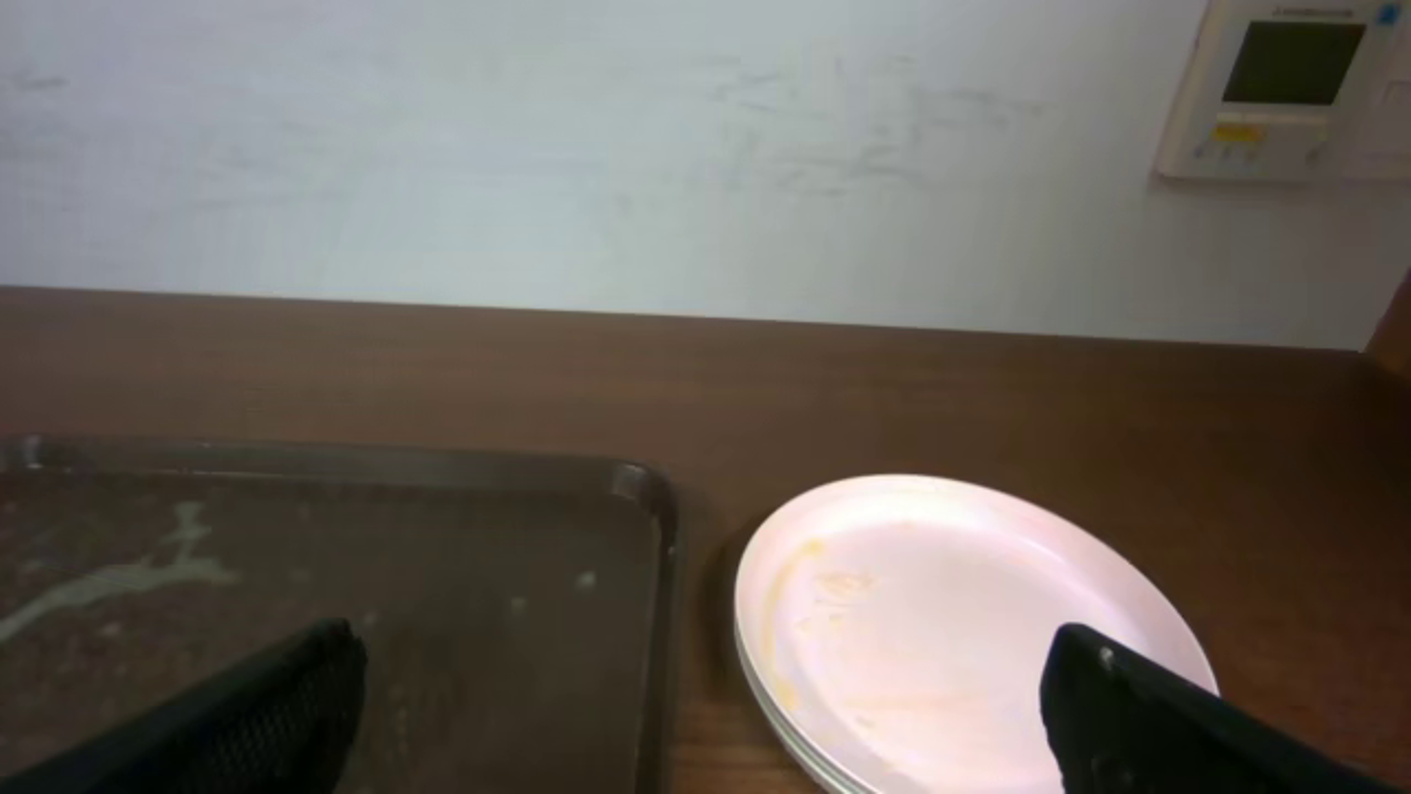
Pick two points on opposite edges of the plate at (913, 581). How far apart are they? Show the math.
True size ~ 19.2 cm
Opposite edges: (737, 635), (1193, 635)
Apparent size = 1193 - 737 = 456 px
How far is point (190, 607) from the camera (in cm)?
31.1
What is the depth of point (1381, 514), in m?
0.42
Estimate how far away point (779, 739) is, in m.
0.27
